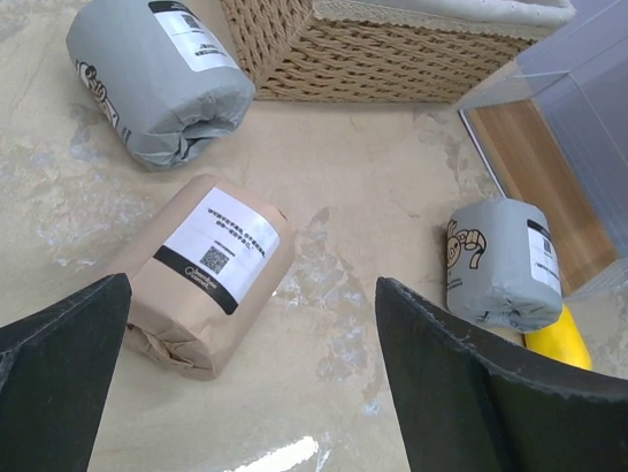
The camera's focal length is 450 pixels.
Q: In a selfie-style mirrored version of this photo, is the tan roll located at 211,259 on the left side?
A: No
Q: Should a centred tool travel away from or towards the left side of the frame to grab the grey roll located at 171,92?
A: Towards
